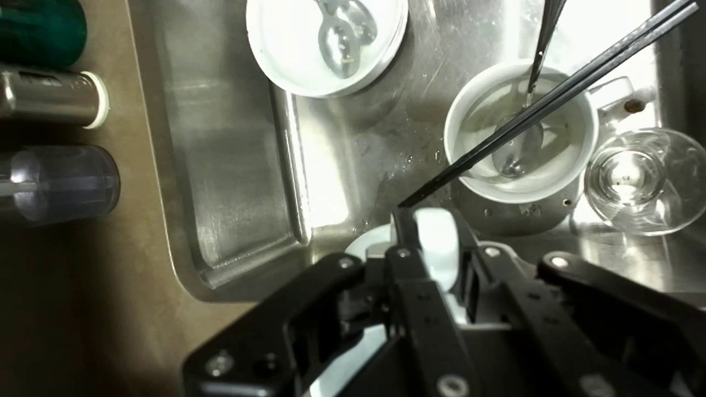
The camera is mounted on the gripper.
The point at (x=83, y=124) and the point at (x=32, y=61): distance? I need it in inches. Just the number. 2.2
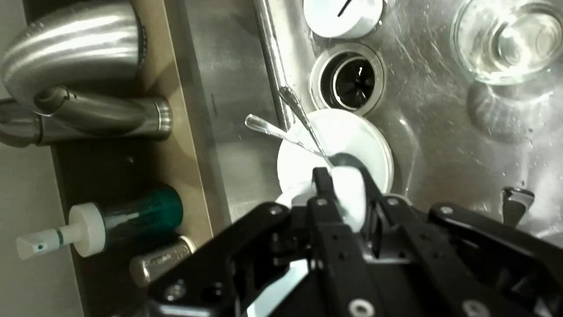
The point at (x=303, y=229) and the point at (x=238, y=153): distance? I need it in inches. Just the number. 12.9
